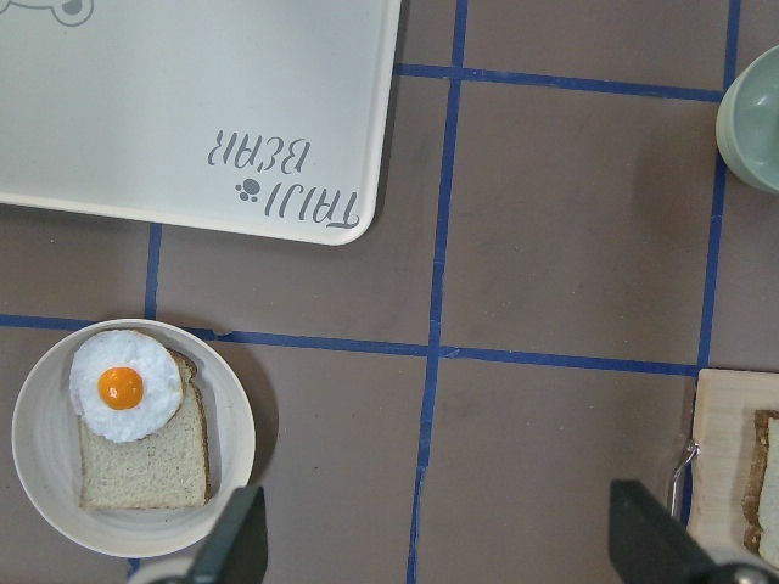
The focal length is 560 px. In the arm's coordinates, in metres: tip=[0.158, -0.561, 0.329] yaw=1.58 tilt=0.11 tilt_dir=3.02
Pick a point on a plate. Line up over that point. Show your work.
Plate: pixel (44, 431)
Where the gripper would land: (402, 365)
Gap right in the image ≈ -0.302 m
Gap up in the image ≈ -0.049 m
Image right, in the arm's axes = (cos(yaw), sin(yaw)) = (cos(1.58), sin(1.58)) = (-0.009, 1.000)
Image up, in the arm's axes = (-sin(yaw), cos(yaw)) = (-1.000, -0.009)
Move = gap right · image right + gap up · image up = -0.302 · (-0.009, 1.000) + (-0.049) · (-1.000, -0.009) = (0.052, -0.302) m
Goal = tip + move = (0.158, -0.561) + (0.052, -0.302) = (0.210, -0.863) m
Distance to move = √(0.052² + (-0.302)²) = 0.306 m
Already lined up (within 0.02 m)? 0.306 ≥ 0.02, so no
